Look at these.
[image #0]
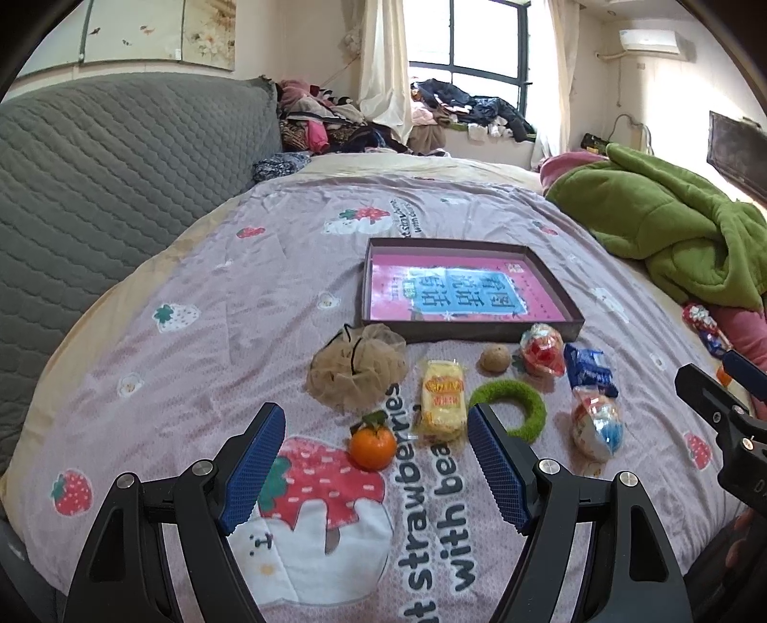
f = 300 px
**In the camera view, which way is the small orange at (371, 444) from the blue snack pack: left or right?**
left

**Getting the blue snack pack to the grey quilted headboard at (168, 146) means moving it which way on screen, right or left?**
left

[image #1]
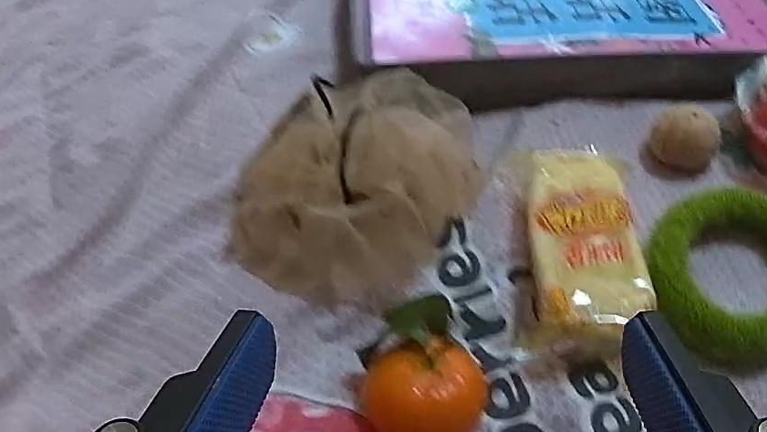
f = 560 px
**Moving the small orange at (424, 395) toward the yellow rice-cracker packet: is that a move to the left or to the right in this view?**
right

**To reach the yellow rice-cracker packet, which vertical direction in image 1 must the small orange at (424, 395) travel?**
up

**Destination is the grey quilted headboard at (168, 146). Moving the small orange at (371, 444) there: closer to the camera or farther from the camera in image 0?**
farther

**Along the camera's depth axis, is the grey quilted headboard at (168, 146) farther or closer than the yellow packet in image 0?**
farther

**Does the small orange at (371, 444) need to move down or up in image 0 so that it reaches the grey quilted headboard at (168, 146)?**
up

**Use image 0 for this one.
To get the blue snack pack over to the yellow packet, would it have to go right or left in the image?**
left

